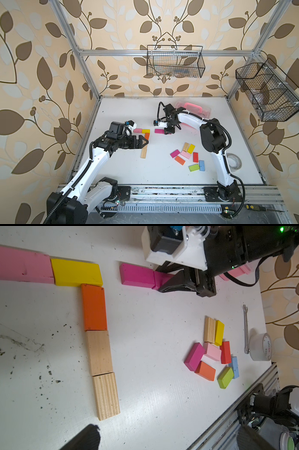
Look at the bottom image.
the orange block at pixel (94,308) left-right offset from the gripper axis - 4 in left
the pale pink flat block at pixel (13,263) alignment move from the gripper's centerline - 7 in left, 4 in up
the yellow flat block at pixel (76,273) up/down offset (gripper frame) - 3 in up
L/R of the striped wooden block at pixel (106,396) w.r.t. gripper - Left
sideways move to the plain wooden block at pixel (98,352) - 4 in left
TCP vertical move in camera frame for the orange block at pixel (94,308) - Up
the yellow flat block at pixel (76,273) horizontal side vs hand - Left
